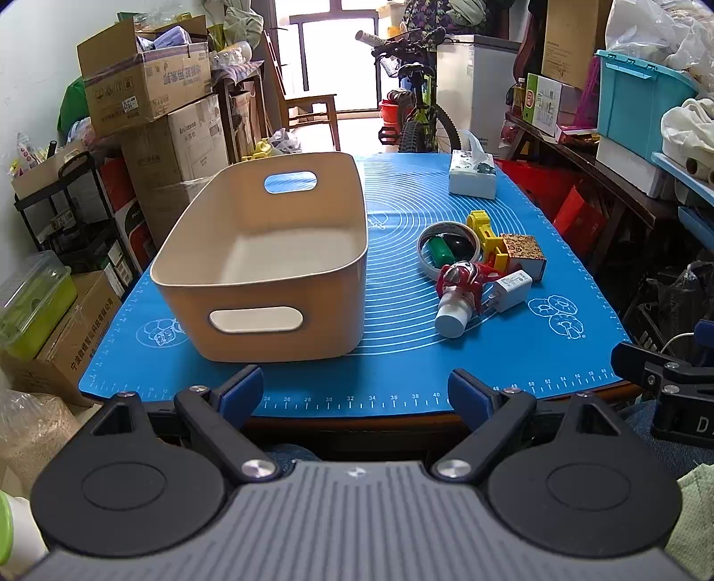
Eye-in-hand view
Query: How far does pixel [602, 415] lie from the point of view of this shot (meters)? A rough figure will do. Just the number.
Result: 0.07
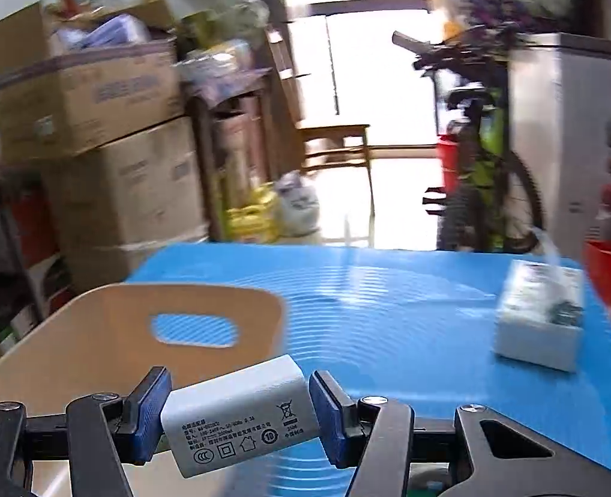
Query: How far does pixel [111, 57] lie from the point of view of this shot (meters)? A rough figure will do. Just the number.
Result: 0.91
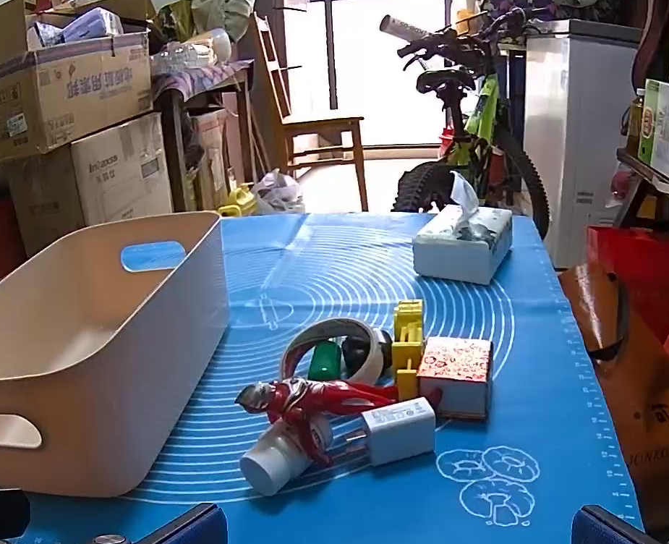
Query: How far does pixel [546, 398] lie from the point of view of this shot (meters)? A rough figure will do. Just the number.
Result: 0.39
